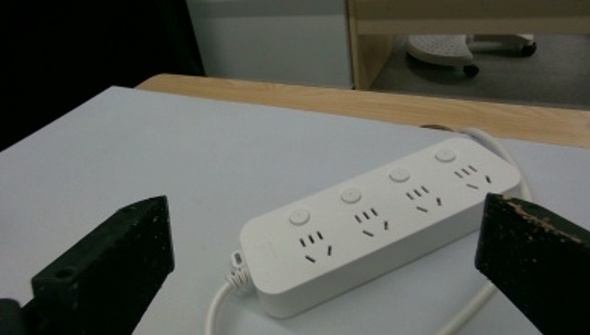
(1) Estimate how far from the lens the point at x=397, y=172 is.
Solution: About 24 centimetres from the camera.
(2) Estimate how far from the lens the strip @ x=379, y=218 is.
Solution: About 22 centimetres from the camera.
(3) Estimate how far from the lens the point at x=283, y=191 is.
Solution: About 29 centimetres from the camera.
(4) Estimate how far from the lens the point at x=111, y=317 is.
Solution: About 7 centimetres from the camera.
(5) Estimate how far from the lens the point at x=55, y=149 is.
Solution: About 42 centimetres from the camera.
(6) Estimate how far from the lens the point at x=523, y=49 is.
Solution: About 157 centimetres from the camera.
